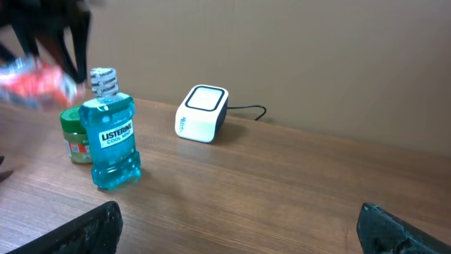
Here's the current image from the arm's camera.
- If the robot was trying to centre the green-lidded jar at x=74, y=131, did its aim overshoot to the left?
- no
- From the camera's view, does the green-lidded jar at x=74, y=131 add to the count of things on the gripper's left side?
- yes
